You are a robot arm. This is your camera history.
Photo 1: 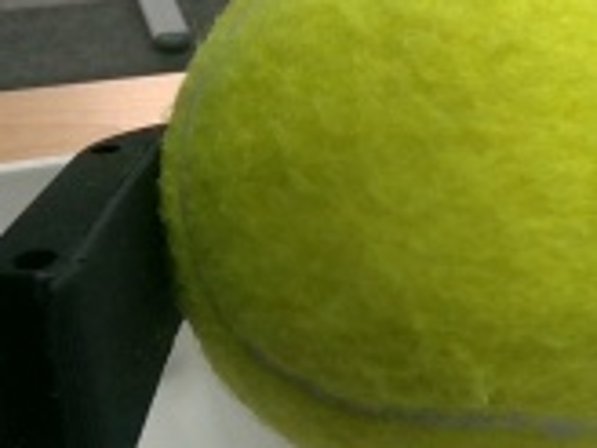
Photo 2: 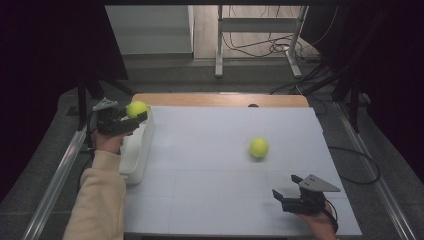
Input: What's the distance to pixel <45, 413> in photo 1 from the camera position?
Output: 8.1 centimeters.
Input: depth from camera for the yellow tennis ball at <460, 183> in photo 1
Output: 7.4 centimeters.
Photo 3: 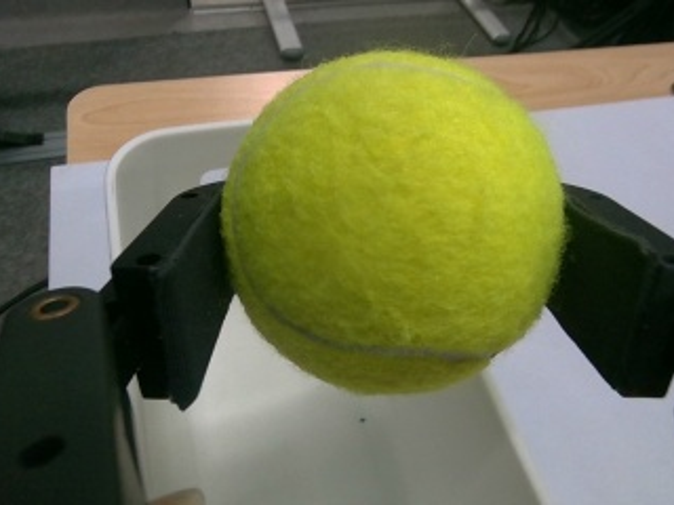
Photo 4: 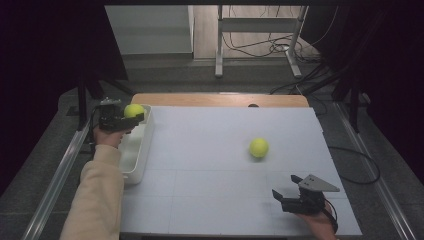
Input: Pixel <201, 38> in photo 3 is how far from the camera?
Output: 151.9 centimeters.
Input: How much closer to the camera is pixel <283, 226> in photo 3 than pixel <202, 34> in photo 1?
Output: 159.7 centimeters.
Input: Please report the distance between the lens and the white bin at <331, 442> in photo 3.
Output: 20.4 centimeters.
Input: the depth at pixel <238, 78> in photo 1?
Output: 8.2 centimeters.
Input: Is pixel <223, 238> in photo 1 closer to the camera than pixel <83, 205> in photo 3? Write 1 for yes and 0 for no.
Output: 1
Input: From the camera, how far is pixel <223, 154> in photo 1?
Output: 8.3 centimeters.
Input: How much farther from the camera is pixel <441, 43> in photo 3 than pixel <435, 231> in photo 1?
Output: 160.4 centimeters.
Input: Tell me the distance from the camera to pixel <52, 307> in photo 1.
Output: 7.6 centimeters.
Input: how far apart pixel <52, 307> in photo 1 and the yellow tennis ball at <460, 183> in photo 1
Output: 4.0 centimeters.
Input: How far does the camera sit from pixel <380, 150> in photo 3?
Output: 7.4 centimeters.
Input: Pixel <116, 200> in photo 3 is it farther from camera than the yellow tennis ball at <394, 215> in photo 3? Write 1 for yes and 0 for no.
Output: 1
